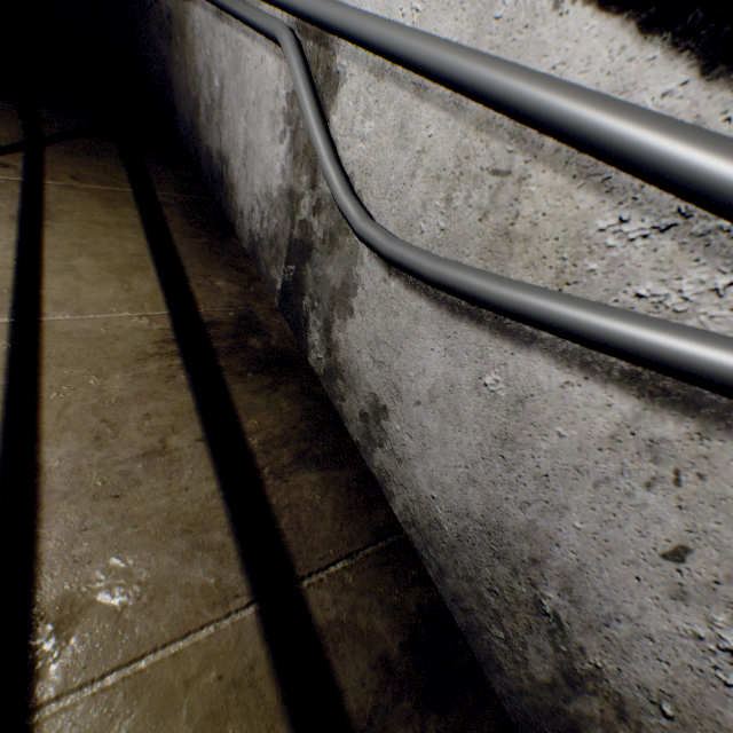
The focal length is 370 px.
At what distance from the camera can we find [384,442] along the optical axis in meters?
1.25

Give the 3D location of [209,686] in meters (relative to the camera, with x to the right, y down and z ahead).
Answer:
(-0.35, 0.72, 0.82)

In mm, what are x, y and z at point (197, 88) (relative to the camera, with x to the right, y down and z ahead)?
(-1139, -1872, 2471)

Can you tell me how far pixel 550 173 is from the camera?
2.15ft

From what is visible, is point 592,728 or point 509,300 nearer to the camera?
point 509,300

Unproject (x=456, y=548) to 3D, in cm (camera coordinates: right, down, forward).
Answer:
(25, 51, 102)

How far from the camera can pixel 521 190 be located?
27.7 inches

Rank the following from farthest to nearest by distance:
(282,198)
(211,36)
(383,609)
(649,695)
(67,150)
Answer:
(67,150), (211,36), (282,198), (383,609), (649,695)

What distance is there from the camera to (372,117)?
104cm

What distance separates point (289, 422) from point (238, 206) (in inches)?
58.8

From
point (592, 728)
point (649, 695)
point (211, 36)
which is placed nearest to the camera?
point (649, 695)

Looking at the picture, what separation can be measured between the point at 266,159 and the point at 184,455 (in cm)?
139

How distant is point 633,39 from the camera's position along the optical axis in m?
0.53

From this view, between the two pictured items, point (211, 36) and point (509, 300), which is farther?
point (211, 36)

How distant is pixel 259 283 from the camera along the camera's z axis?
2.00 m

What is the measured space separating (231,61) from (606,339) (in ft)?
7.71

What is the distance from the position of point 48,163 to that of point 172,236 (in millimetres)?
1004

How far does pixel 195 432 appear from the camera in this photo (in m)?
1.25

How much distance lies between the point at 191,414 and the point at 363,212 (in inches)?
35.4

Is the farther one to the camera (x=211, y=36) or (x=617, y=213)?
(x=211, y=36)

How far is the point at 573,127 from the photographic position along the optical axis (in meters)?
0.53

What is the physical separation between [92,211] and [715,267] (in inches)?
102

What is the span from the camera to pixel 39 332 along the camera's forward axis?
1.35m
